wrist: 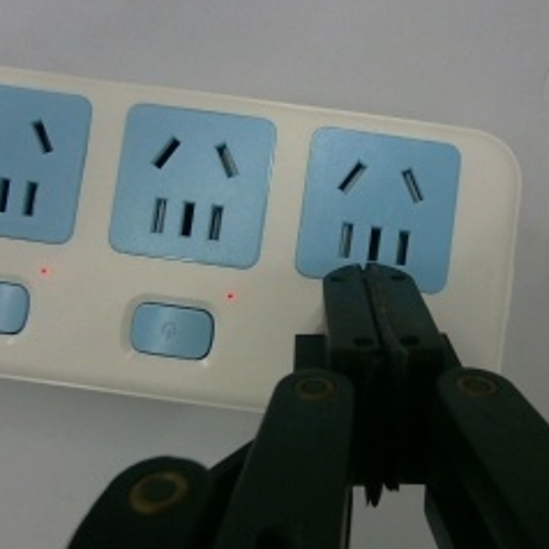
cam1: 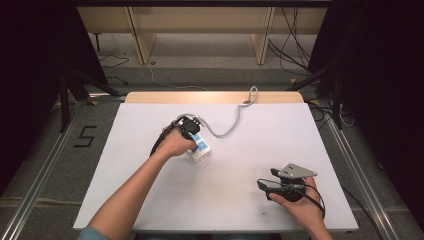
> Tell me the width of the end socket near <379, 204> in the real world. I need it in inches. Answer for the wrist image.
1.4
